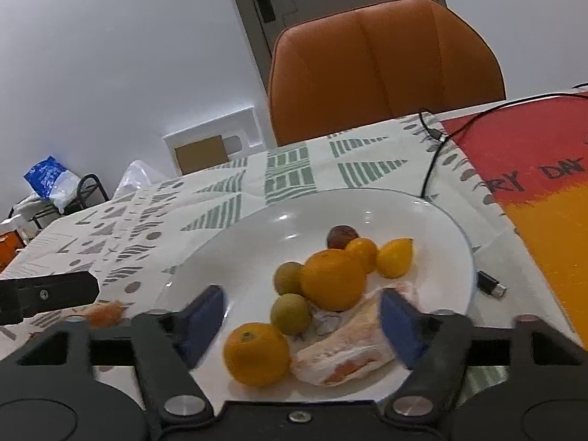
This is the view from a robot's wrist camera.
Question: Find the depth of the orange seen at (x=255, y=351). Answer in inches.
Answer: Approximately 7.7 in.

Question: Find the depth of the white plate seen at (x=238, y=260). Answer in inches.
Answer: Approximately 11.6 in.

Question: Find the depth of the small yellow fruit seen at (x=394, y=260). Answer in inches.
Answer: Approximately 9.4 in.

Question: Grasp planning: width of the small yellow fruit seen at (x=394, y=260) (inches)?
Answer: Approximately 0.9 in.

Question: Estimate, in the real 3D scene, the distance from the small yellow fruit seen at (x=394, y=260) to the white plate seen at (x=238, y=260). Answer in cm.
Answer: Approximately 12.1 cm.

